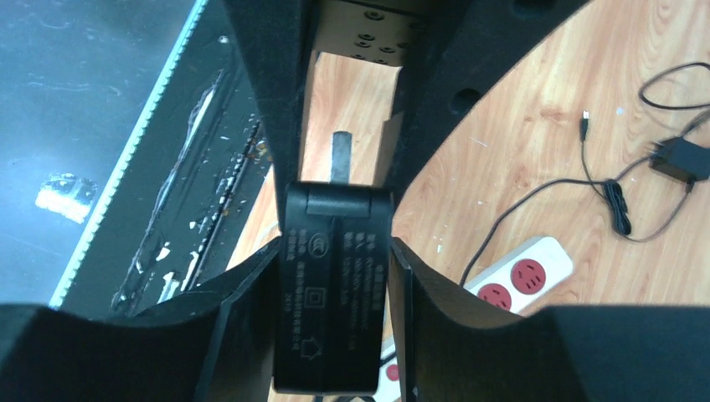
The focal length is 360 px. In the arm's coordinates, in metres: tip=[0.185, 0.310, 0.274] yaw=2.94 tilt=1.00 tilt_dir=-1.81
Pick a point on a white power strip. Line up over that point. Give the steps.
White power strip: pixel (513, 282)
Going straight down, the gripper lands at: (337, 246)
Gap right in the picture ≈ 0.186 m
Gap up in the picture ≈ -0.036 m
Picture right, in the arm's axes = (cos(yaw), sin(yaw)) = (cos(2.94), sin(2.94)) = (-0.980, 0.200)
Picture up, in the arm's axes = (-sin(yaw), cos(yaw)) = (-0.200, -0.980)
Move = gap right * picture right + gap up * picture up = 0.186 * (-0.980, 0.200) + (-0.036) * (-0.200, -0.980) = (-0.175, 0.072) m
Goal = tip + move = (0.185, 0.310) + (-0.175, 0.072) = (0.010, 0.382) m
Length of the move = sqrt((-0.175)^2 + 0.072^2) = 0.189 m
Lined up to begin with (within 0.02 m)? 0.189 >= 0.02, so no
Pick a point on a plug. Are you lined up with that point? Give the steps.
Plug: pixel (681, 158)
Going straight down, the gripper lands at: (337, 246)
Gap right in the picture ≈ 0.381 m
Gap up in the picture ≈ 0.097 m
Picture right, in the arm's axes = (cos(yaw), sin(yaw)) = (cos(2.94), sin(2.94)) = (-0.980, 0.200)
Picture up, in the arm's axes = (-sin(yaw), cos(yaw)) = (-0.200, -0.980)
Move = gap right * picture right + gap up * picture up = 0.381 * (-0.980, 0.200) + 0.097 * (-0.200, -0.980) = (-0.393, -0.019) m
Goal = tip + move = (0.185, 0.310) + (-0.393, -0.019) = (-0.208, 0.291) m
Length of the move = sqrt((-0.393)^2 + (-0.019)^2) = 0.393 m
Lined up (within 0.02 m)? 0.393 >= 0.02, so no
